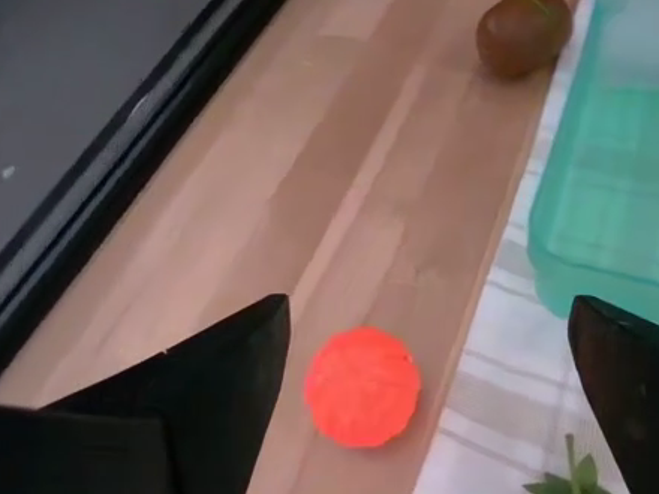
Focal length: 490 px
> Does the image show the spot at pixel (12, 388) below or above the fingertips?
below
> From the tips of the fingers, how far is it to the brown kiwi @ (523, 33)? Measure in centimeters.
25 centimeters
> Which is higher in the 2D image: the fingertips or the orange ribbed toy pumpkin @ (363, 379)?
the fingertips
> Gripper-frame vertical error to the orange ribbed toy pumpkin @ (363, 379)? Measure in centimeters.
down: 8 centimeters
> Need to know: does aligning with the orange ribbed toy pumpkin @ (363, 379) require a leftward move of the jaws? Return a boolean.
true
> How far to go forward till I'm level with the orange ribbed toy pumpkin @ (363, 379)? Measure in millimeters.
80 millimeters
